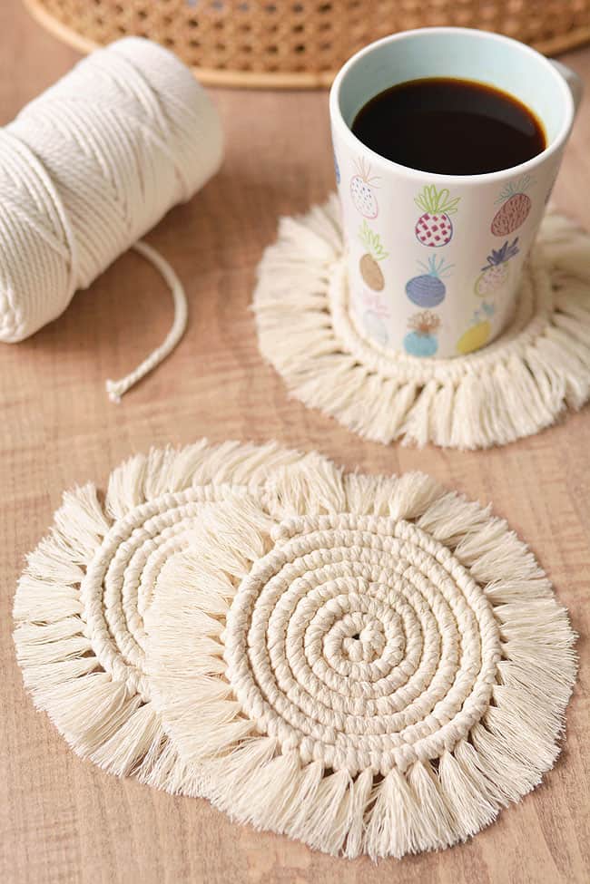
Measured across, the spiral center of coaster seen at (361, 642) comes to 0.09 meters.
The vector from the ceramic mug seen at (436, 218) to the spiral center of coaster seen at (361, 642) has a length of 0.15 meters.
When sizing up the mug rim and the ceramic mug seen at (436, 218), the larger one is the ceramic mug.
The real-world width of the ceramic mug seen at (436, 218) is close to 0.08 meters.
